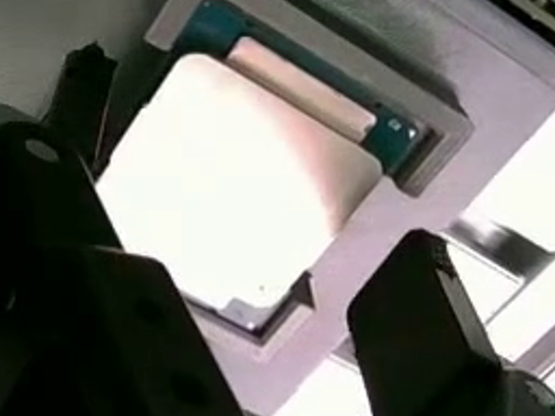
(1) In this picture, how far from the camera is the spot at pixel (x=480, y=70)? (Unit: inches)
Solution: 6.3
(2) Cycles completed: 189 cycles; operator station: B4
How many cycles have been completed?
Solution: 189 cycles have been completed.
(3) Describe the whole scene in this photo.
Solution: A close view past dark gripper parts shows a square, brightly lit, pale object sitting at a tilt in a grey frame with a teal section along one side. The frame rests on a pale, slightly purplish surface. Very bright white areas and some metallic-looking parts appear toward the right.
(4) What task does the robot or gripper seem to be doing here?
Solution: It seems to be placing or removing a square, pale object at a grey frame.
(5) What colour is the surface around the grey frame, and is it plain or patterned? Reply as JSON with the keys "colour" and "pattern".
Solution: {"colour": "pale purplish grey", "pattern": "plain"}
